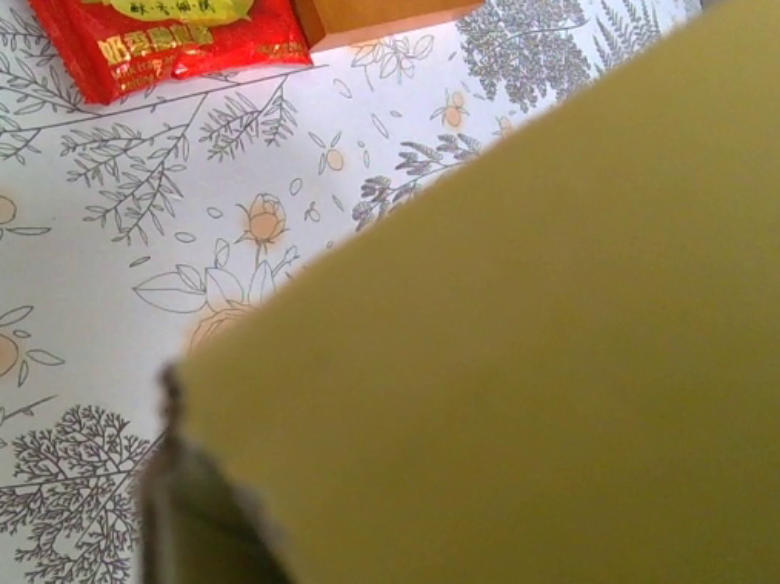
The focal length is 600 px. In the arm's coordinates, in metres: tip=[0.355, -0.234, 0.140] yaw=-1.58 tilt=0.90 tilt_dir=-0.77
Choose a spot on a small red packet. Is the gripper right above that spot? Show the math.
Small red packet: at (117, 54)
Where the gripper would land: (107, 495)
Error right in the image ≈ -0.010 m
Error up in the image ≈ 0.135 m
Image right, in the arm's axes = (cos(yaw), sin(yaw)) = (cos(-1.58), sin(-1.58)) = (-0.009, -1.000)
Image up, in the arm's axes = (-sin(yaw), cos(yaw)) = (1.000, -0.009)
Move = error right × image right + error up × image up = -0.010 × (-0.009, -1.000) + 0.135 × (1.000, -0.009) = (0.135, 0.009) m
New position = tip + move = (0.355, -0.234) + (0.135, 0.009) = (0.490, -0.225) m
Distance to move = √(0.135² + 0.009²) = 0.135 m
Lined up (within 0.02 m)? 0.135 ≥ 0.02, so no
